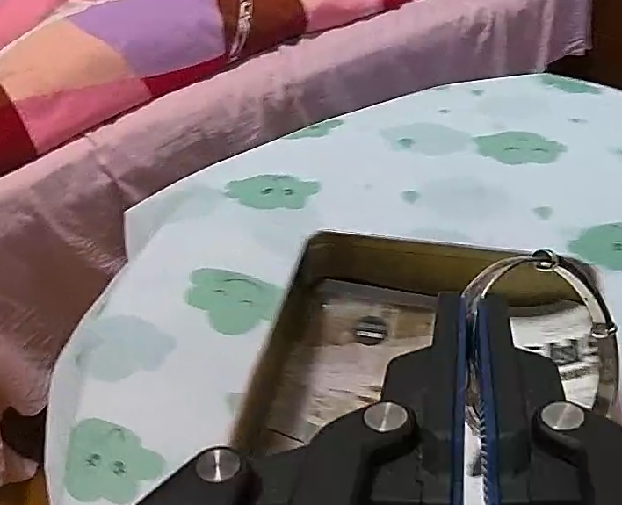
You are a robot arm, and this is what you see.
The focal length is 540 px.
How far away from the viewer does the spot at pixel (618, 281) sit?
285 mm
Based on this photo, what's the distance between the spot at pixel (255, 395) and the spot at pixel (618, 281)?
219 mm
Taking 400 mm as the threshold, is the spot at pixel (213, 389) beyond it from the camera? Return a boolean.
False
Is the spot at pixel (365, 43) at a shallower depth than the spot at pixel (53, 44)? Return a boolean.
False
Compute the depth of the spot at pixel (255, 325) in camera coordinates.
291 mm
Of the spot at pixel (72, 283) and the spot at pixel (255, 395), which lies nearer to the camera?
The spot at pixel (255, 395)
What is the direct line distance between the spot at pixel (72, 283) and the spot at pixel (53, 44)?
365 mm
